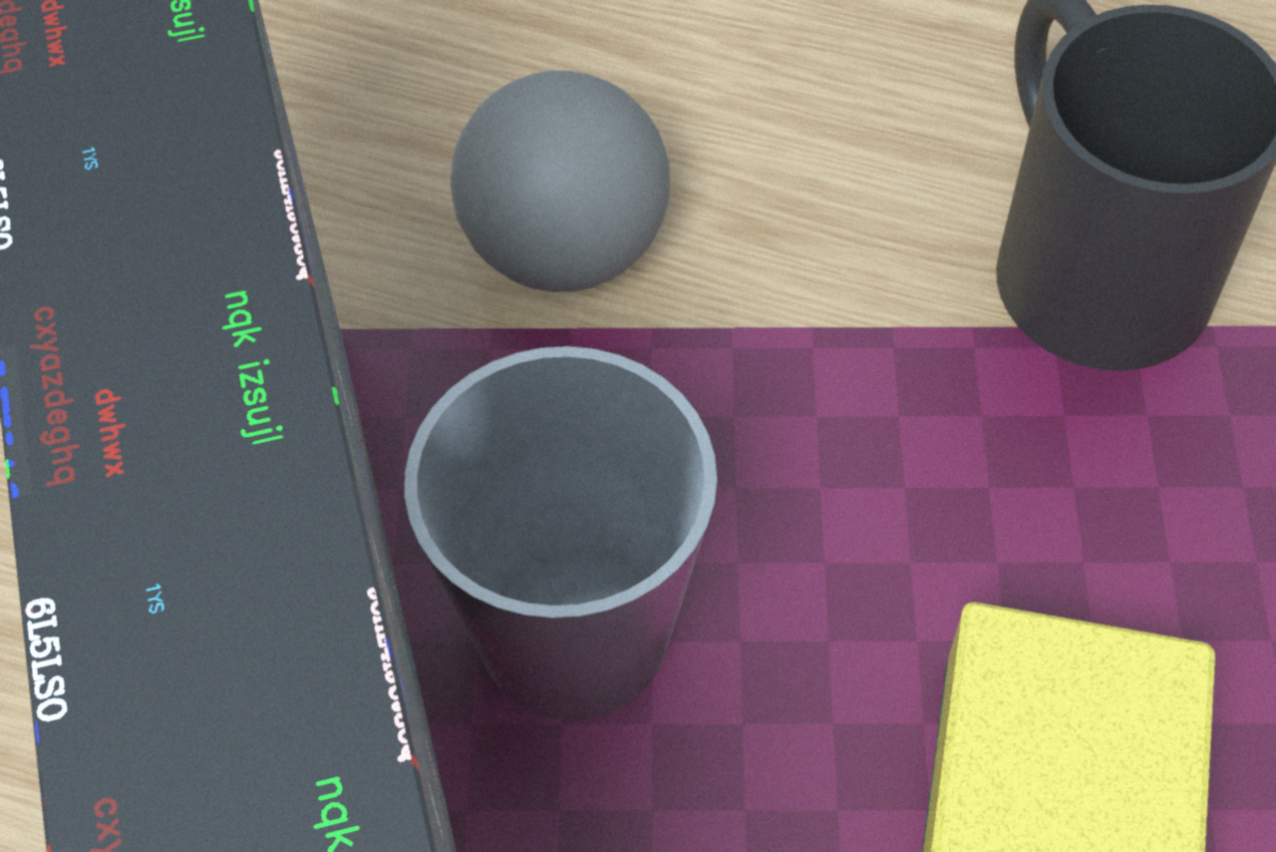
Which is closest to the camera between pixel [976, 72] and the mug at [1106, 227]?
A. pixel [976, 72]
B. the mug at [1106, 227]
B. the mug at [1106, 227]
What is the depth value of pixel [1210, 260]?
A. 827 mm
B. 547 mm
B. 547 mm
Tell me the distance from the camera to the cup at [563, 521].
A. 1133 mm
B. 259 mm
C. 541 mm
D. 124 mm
C. 541 mm
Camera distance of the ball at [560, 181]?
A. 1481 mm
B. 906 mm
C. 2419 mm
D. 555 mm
D. 555 mm
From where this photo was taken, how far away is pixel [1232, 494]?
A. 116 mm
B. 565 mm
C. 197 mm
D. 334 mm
B. 565 mm
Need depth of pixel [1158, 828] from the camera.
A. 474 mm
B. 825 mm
A. 474 mm
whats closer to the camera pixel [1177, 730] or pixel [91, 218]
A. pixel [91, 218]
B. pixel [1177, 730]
A. pixel [91, 218]
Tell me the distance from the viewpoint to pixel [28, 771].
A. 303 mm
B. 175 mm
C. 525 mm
C. 525 mm
